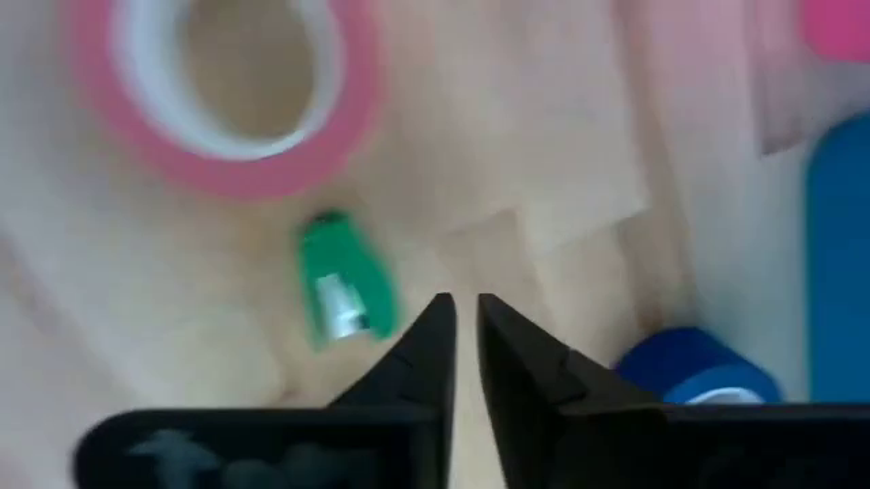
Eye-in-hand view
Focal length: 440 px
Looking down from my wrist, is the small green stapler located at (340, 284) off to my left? yes
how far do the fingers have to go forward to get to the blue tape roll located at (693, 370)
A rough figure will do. Still 0.03 m.
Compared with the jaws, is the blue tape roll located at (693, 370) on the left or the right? Right, judging by the image.
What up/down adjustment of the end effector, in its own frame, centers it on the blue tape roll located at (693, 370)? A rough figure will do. Go 0.04 m down.
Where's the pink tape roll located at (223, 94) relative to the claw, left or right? left
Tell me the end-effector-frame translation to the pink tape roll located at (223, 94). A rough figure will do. It's 0.07 m left, 0.05 m up and 0.03 m forward.
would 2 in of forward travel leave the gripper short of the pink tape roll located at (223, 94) no
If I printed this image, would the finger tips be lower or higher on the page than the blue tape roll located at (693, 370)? In the image, the finger tips appear higher than the blue tape roll located at (693, 370).
